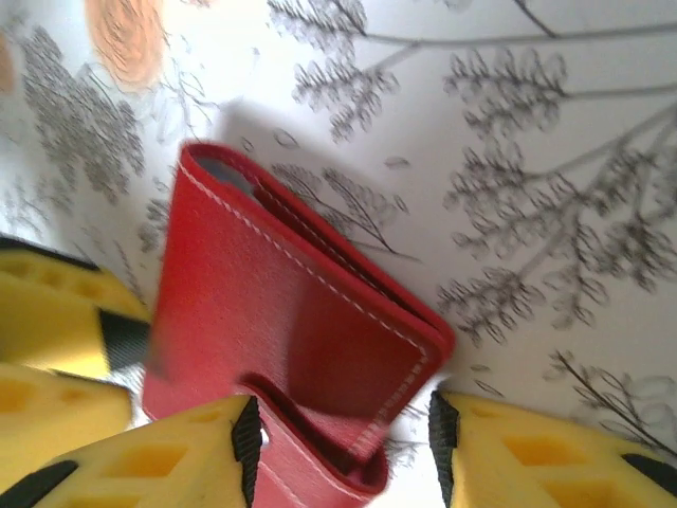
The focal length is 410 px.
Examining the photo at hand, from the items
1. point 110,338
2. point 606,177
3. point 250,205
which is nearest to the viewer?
point 606,177

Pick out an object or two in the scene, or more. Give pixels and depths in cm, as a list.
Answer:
- card holder (286,328): 9.1 cm

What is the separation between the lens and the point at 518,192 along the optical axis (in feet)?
0.226

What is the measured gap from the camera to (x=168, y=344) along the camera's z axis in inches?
4.84

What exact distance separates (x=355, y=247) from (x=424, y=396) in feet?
0.123

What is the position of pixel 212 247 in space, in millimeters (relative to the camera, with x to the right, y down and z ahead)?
(-30, -2, 96)

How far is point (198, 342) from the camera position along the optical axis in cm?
11.3

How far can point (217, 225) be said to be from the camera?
92 millimetres

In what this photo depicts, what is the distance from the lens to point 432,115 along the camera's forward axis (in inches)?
2.90

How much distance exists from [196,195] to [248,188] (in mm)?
12

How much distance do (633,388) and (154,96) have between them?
13.4 centimetres

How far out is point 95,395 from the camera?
0.115m

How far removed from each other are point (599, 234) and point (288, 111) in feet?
0.217

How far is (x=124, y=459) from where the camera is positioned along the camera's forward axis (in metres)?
0.065

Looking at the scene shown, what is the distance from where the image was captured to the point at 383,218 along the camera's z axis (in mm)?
86

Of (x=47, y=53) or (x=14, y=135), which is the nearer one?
(x=47, y=53)

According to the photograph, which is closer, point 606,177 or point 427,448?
point 606,177

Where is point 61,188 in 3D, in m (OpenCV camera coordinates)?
(-0.122, -0.028, 0.179)
